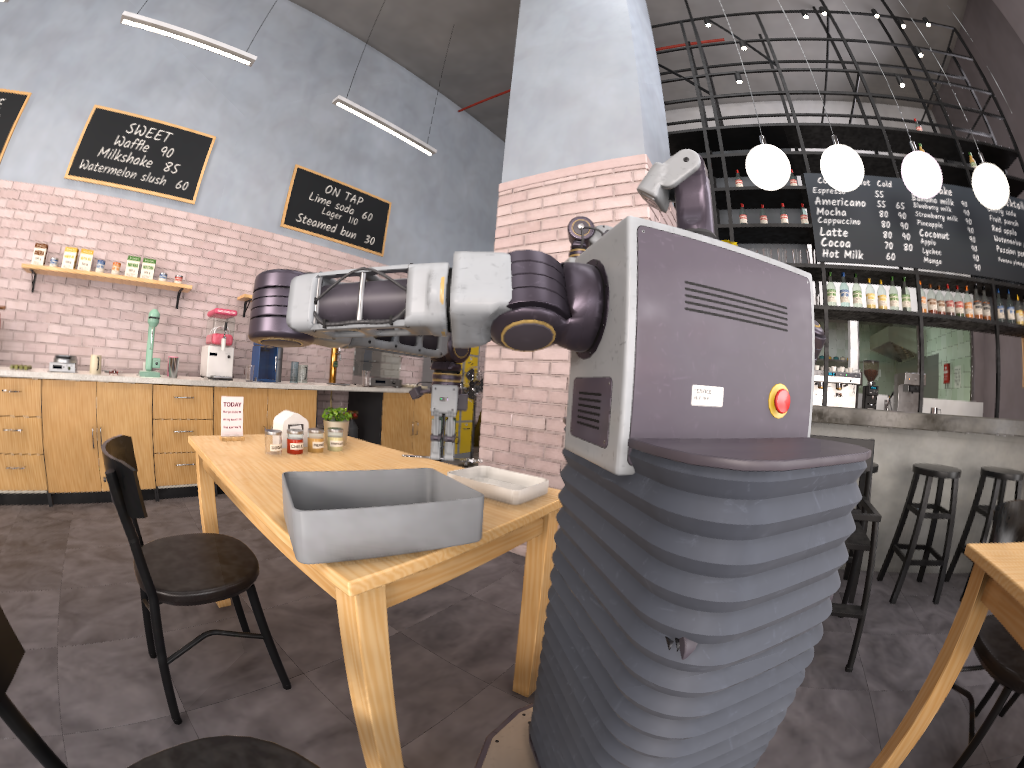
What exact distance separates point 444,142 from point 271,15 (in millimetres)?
3118

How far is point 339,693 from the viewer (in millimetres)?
916

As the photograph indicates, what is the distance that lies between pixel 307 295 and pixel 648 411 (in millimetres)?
445

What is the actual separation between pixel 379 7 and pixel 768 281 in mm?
5279

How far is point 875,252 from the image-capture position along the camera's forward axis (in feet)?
5.982

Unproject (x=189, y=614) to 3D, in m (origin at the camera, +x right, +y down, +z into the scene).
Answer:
(-1.319, 0.943, 1.041)

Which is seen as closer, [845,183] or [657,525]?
[657,525]

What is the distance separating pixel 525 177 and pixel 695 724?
265.2cm

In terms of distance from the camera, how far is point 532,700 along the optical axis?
1011 mm

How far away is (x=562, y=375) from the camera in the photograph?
7.028 ft

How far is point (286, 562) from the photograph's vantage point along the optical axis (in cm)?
172.4

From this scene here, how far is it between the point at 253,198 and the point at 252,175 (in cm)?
24.5

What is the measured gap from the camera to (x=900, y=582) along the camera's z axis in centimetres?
117.4

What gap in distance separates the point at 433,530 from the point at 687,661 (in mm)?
452

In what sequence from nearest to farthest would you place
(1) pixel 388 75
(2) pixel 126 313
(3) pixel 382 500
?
1. (3) pixel 382 500
2. (2) pixel 126 313
3. (1) pixel 388 75

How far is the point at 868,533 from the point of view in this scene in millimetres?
1631

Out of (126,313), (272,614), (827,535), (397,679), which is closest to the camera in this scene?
(827,535)

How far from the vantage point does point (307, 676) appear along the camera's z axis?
3.132 ft

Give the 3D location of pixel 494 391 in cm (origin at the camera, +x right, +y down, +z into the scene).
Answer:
(-10.5, 4.5, 238.5)

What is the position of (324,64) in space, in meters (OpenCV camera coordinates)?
(-2.185, -3.723, 3.187)

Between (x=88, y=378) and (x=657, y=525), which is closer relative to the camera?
(x=657, y=525)

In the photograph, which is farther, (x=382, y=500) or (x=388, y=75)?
(x=388, y=75)

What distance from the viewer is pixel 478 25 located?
337.6cm
